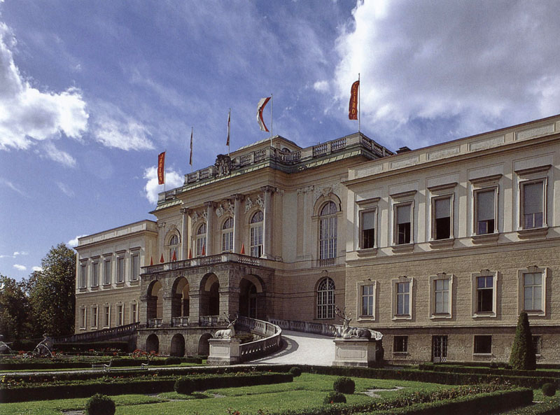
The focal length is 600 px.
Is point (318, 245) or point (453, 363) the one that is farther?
point (318, 245)

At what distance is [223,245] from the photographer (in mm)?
56625

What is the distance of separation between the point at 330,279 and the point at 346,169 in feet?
28.9

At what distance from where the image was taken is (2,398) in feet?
53.0

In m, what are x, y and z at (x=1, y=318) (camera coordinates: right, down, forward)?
(-33.36, 13.26, 72.38)

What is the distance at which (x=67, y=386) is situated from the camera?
18.0m

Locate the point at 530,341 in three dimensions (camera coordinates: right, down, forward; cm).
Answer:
(1097, 589, 2647)

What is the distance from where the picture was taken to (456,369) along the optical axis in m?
25.9

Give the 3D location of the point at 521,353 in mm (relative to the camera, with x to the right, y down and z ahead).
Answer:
(10518, 6381, 26328)

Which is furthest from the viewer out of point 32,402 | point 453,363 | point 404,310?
point 404,310

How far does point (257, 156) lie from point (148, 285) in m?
15.7

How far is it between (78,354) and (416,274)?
26.0 meters

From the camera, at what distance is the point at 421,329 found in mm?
36188

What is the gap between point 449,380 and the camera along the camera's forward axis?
23.3 metres

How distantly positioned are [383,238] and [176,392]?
2269cm

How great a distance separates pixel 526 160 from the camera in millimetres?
33281

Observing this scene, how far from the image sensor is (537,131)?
33062 millimetres

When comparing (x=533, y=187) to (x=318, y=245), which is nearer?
(x=533, y=187)

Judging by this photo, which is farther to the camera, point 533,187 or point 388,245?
point 388,245

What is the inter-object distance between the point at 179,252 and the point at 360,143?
84.2 ft

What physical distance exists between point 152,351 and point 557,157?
33.0 metres

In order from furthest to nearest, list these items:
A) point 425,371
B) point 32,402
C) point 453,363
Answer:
point 453,363 > point 425,371 > point 32,402

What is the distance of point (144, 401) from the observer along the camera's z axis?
1716 centimetres
